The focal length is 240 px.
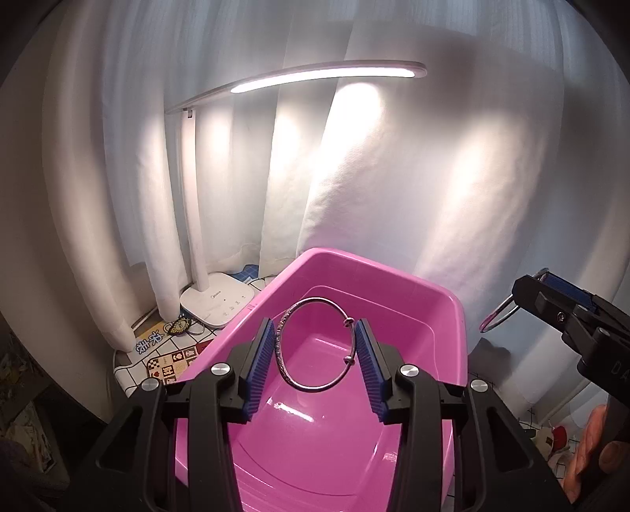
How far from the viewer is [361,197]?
1.053 feet

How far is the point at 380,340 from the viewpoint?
395 mm

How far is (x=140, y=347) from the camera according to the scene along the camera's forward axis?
1.177 feet

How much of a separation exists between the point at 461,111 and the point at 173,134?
1.403 ft

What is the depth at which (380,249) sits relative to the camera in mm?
383

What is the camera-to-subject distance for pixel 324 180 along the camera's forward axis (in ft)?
1.005

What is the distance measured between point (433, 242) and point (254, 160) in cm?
36.6

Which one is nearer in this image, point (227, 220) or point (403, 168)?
point (403, 168)

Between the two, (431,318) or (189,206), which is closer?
(431,318)

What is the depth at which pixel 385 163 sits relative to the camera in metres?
0.303

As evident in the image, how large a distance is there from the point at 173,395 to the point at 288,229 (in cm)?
43.1

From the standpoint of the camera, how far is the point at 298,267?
32.6cm

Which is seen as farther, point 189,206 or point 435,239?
point 189,206

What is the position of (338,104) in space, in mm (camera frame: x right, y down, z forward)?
(29, -198, 256)

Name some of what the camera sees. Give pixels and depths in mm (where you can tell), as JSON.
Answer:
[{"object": "lit white desk lamp", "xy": [217, 303], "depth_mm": 466}, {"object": "silver bangle", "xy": [289, 378]}, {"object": "patterned cloth", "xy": [165, 362], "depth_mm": 345}, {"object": "pink plastic bin", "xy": [425, 291], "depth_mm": 324}]

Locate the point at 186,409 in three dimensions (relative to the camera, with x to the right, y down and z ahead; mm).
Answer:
(-42, 48, 60)

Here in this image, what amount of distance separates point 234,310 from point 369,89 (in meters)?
0.443

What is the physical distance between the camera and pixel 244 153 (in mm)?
428
